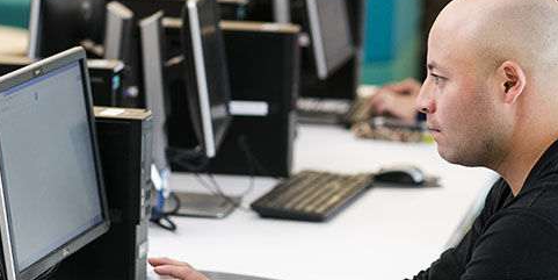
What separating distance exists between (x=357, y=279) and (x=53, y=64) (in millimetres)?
734

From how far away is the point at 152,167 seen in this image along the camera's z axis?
2.70m

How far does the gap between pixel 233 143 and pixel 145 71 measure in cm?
54

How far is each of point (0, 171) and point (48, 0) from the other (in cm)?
110

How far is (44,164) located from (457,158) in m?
0.61

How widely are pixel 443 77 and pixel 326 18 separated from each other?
7.30 ft

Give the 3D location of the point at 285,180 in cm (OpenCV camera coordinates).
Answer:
(2, 9, 337)

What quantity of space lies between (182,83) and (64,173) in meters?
0.95

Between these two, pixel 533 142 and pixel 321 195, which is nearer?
pixel 533 142

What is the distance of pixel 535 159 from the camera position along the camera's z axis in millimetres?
1937

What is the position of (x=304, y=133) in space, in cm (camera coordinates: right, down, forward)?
(7, -2, 401)

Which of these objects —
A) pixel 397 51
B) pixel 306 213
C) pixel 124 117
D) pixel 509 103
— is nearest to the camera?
pixel 509 103

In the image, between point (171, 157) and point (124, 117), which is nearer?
point (124, 117)

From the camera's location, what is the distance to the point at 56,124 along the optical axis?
7.16ft

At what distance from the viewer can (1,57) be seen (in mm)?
2749

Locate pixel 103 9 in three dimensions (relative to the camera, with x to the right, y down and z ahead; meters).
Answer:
(-0.41, -0.30, 3.39)

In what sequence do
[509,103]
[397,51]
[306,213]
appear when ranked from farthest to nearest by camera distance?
[397,51]
[306,213]
[509,103]

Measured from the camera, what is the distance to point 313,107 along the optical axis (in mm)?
4307

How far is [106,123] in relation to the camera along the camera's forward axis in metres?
2.34

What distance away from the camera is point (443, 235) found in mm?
2934

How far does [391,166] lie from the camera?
134 inches

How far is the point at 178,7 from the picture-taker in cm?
367

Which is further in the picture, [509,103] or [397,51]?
[397,51]
